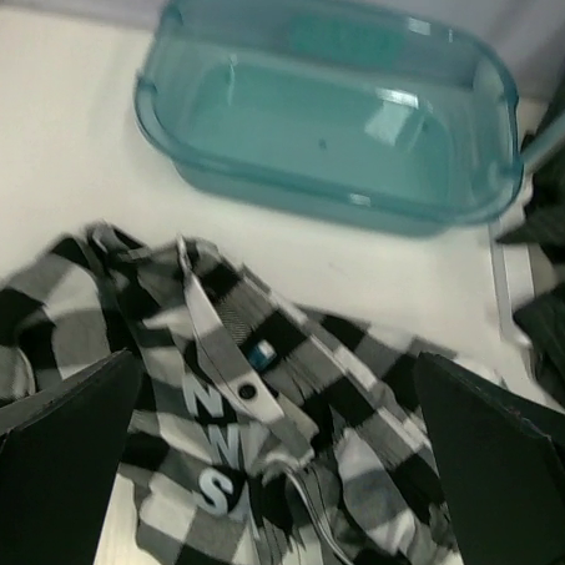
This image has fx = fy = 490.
Question: What's the along-axis gap between the gripper tips and the black-and-white check shirt at x=258, y=412? Use inches. A rough figure will do. It may not be in the frame, in which case answer 'N/A'.
Answer: roughly 3 inches

Question: At which pixel can you see a teal container, and how far away, in inches? It may not be in the frame, in which case answer 'N/A'.
Answer: x=165, y=114, 18 inches

